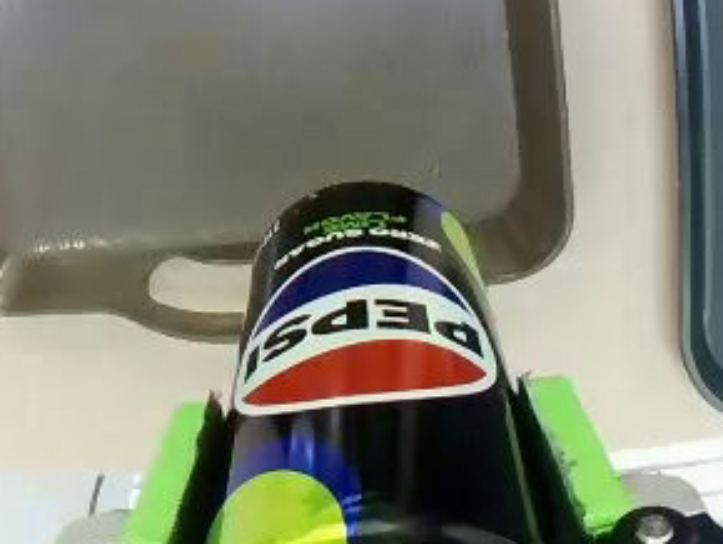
Operator: Does the spot at pixel (x=125, y=432) lie beyond 20 centimetres of the camera? Return a boolean.
Robot: true
Operator: Can you tell me whether the spot at pixel (x=367, y=88) or the spot at pixel (x=479, y=400) is closer to the camera? Answer in a sentence.
Robot: Pretty sure it's the spot at pixel (x=479, y=400).
Operator: Pick the nearer of the spot at pixel (x=686, y=532) and the spot at pixel (x=26, y=96). Answer in a sentence.
Robot: The spot at pixel (x=686, y=532) is closest.
Operator: What's the distance from my viewpoint to the spot at pixel (x=432, y=365)? Answer in a sentence.
Robot: The depth is 13.1 centimetres.
